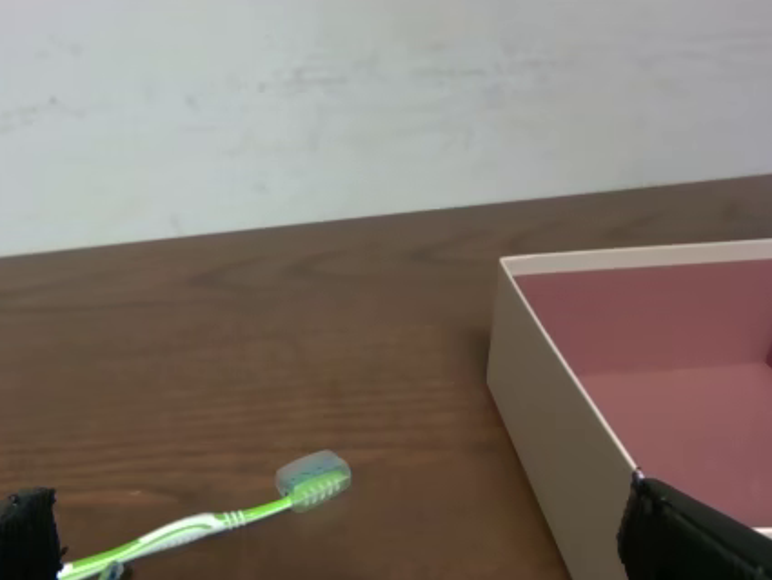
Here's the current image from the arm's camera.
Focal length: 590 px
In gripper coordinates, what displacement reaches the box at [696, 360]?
0.244 m right, 0.132 m down, 0.263 m forward.
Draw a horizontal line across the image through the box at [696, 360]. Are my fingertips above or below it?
Below.
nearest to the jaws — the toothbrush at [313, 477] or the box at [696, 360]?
The toothbrush.
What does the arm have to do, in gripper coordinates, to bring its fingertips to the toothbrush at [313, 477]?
0.008 m left, 0.150 m down, 0.173 m forward.
